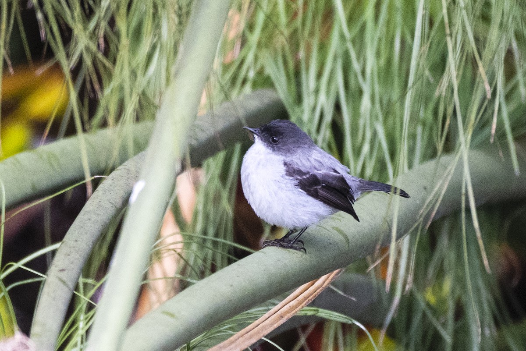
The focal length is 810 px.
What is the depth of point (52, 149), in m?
0.39
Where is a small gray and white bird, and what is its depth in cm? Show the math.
Position in the image: (297, 181)
Endpoints: (244, 157), (408, 196)
Span in the image = √((408 - 244)² + (196 - 157)²) = 169 px
Physical span ≈ 8.6 cm
Distance = focal length × physical span / span in the image = 810 × 8.6 / 169 = 41.2 cm
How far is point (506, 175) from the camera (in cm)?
45.8
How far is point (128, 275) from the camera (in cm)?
25.0
